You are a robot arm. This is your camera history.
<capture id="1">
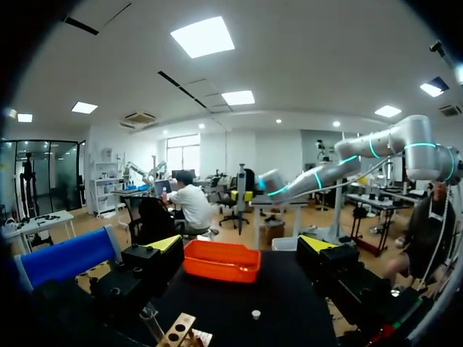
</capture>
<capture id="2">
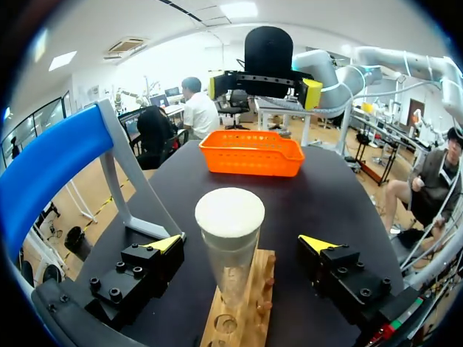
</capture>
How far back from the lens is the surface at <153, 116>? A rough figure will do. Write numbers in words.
one hundred one centimetres
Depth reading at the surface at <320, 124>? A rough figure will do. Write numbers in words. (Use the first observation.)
four hundred nine centimetres
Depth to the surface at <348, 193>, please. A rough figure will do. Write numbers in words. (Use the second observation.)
thirty-five centimetres
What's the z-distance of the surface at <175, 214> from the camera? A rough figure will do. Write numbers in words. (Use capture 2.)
thirty-three centimetres
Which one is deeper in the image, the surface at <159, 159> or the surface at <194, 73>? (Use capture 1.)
the surface at <159, 159>
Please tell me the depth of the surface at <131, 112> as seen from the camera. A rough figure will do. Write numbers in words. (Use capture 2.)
ninety-five centimetres
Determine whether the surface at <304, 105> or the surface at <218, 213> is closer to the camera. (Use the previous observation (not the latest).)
the surface at <304, 105>
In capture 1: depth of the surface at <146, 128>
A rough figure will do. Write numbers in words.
four hundred thirty-five centimetres
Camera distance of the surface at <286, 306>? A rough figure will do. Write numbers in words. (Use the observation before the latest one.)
thirty-one centimetres
